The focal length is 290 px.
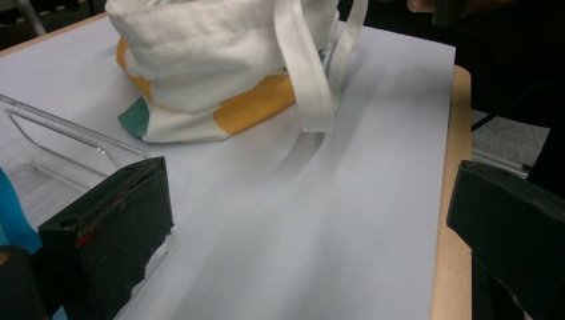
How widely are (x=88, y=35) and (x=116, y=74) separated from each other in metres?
0.12

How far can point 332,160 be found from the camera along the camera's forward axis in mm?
259

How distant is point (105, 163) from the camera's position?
24.0cm

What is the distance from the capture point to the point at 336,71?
0.35m

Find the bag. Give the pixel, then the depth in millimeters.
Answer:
[220,60], 203 millimeters

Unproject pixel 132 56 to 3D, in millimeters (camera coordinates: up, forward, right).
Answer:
(72, 201, -104)

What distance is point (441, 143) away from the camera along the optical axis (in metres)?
0.29

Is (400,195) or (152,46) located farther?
(400,195)

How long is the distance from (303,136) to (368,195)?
8.4cm

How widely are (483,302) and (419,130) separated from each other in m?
0.17

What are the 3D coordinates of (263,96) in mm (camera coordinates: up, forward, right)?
(58, 268, -17)

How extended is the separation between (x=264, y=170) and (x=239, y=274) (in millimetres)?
90

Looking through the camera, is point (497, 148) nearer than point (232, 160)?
No

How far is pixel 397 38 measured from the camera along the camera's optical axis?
46.1 centimetres

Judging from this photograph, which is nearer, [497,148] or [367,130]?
[367,130]

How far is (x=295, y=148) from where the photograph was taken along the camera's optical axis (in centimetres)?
26.6

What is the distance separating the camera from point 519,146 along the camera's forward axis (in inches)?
48.50

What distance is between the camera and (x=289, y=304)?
6.85 inches
